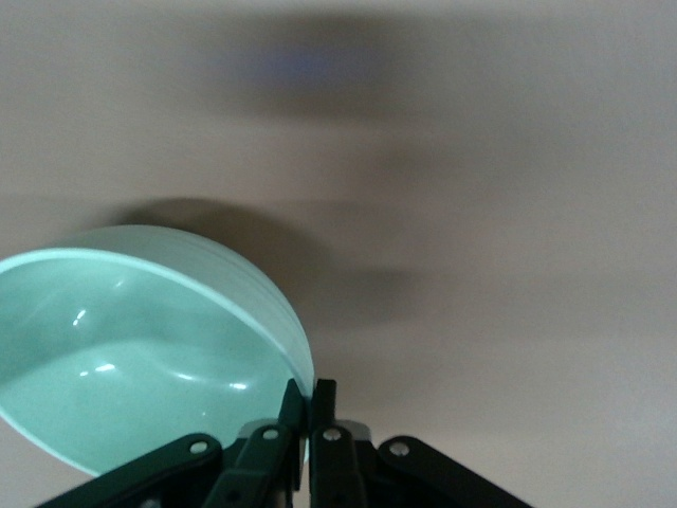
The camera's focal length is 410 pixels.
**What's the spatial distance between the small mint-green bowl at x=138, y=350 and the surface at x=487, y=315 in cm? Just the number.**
16.8

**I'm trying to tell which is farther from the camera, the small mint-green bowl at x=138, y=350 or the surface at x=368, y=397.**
surface at x=368, y=397

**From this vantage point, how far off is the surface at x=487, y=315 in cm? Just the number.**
20.1

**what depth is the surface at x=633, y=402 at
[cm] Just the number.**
23.2

